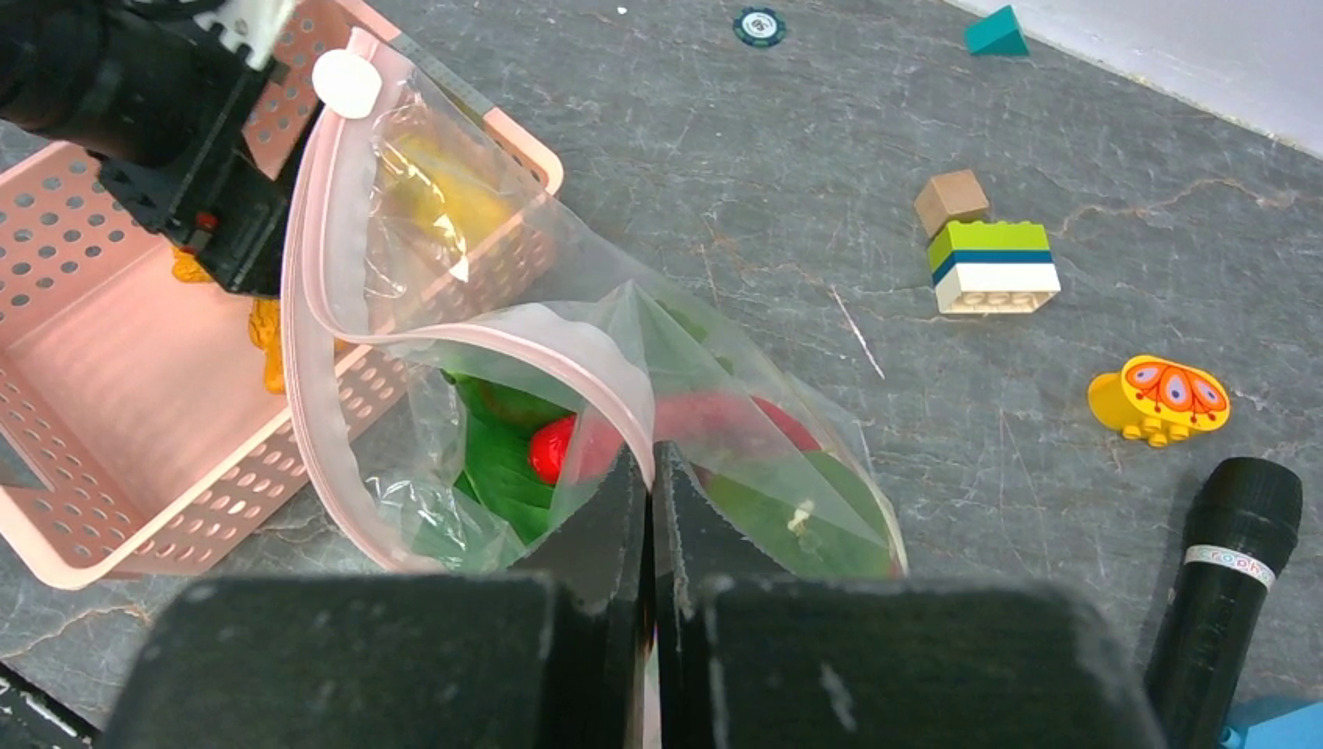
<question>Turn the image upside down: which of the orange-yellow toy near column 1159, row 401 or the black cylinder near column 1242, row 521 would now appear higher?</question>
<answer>The black cylinder.</answer>
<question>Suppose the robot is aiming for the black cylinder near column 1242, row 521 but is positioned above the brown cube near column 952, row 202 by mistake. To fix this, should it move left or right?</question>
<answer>Right.</answer>
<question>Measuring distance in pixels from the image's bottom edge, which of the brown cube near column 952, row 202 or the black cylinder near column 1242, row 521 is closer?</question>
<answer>The black cylinder.</answer>
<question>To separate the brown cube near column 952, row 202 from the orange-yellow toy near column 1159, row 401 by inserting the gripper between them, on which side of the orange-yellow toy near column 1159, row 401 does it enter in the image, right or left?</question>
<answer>Left.</answer>
